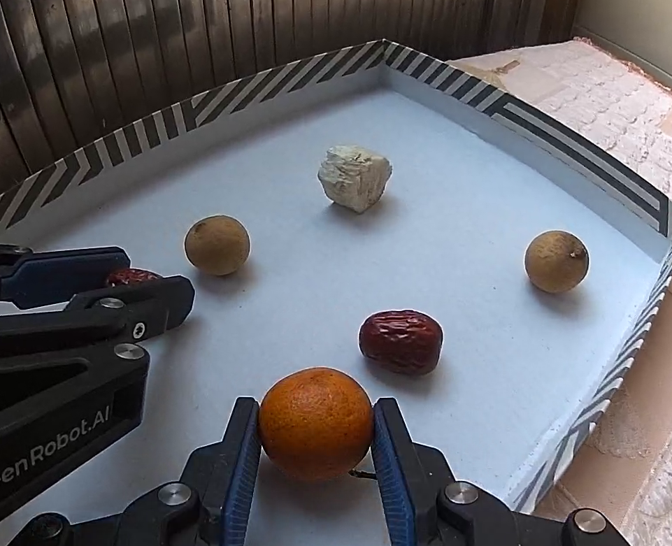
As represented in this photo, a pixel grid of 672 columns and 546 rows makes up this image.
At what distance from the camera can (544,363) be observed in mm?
147

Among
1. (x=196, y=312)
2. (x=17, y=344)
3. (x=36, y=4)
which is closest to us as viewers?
(x=17, y=344)

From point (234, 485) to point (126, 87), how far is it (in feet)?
1.027

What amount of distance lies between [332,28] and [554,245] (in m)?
0.341

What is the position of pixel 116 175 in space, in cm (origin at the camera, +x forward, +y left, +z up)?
(19.3, 10.9, 5.1)

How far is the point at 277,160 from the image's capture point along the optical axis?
0.728 ft

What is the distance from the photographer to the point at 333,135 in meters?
0.239

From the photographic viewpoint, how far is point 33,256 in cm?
11.7

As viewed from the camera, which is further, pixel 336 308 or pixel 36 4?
pixel 36 4

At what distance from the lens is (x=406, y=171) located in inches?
8.61

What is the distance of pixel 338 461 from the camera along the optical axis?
4.02 inches

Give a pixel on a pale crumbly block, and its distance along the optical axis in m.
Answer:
(355, 178), 0.178 m

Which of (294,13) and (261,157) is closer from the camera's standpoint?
(261,157)

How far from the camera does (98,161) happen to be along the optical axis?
0.598ft

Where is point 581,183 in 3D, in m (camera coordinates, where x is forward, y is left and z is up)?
(0.207, -0.136, 0.051)

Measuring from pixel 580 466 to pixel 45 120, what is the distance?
0.368m

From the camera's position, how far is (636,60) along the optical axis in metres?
0.546

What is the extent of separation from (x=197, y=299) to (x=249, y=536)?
0.299 ft
